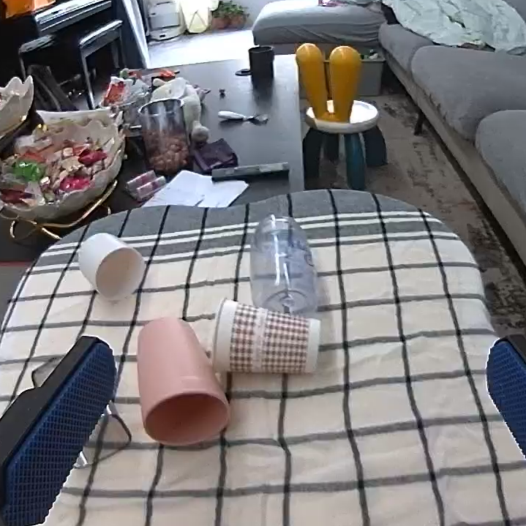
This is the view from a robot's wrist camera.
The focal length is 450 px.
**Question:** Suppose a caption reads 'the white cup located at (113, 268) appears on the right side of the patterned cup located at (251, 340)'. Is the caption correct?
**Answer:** no

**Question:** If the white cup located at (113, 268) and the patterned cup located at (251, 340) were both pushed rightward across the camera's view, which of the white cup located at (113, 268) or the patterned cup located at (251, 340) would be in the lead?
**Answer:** the patterned cup

